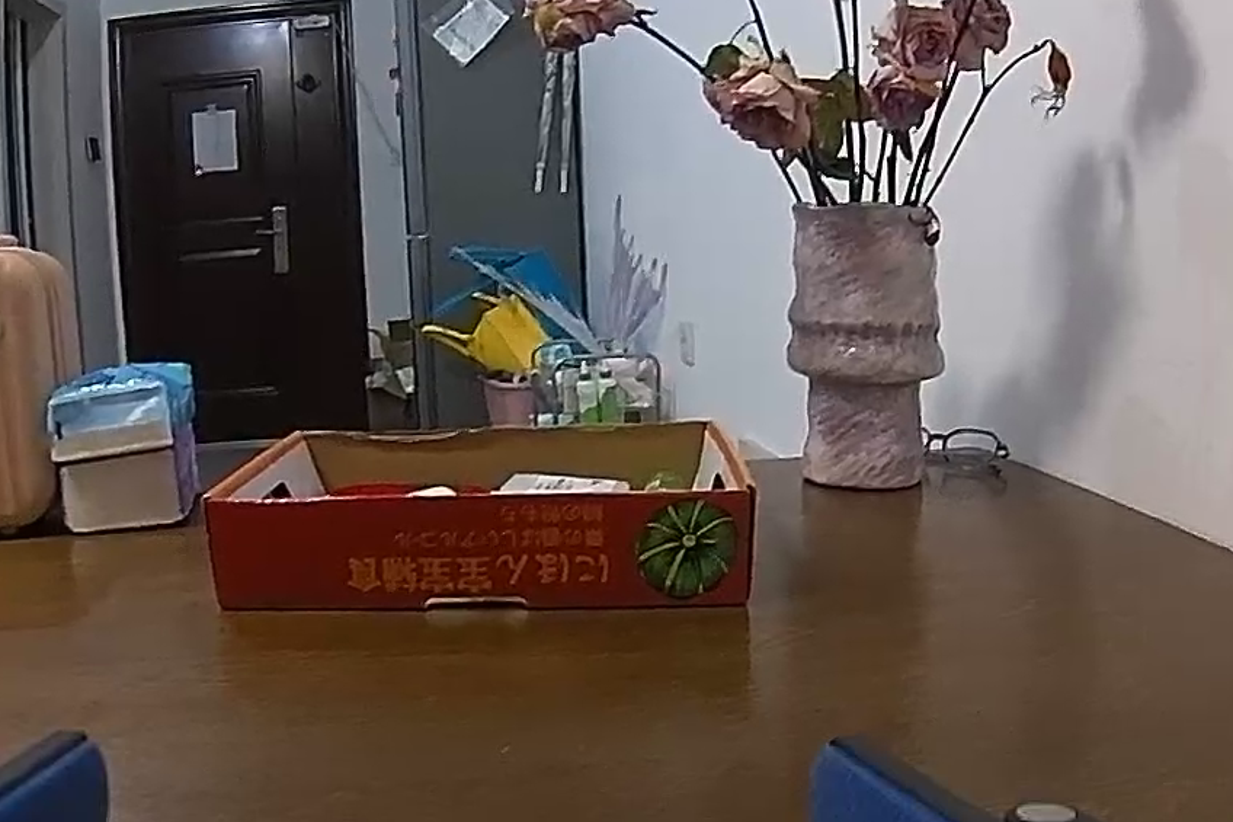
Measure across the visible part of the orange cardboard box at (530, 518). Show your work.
Physical span ≈ 32.2 cm
Opposite edges: (205, 526), (753, 513)
Span in the image = sqrt((753 - 205)^2 + (526 - 513)^2) = 548 px
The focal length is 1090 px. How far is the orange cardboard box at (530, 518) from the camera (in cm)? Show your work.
Distance from the camera = focal length * physical span / span in the image = 1090 * 32.2 / 548 = 64.0 cm
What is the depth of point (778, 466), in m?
0.98
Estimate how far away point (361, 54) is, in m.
4.85
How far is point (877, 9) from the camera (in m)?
1.16
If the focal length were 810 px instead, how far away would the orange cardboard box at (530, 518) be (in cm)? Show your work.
Distance from the camera = focal length * physical span / span in the image = 810 * 32.2 / 548 = 47.6 cm
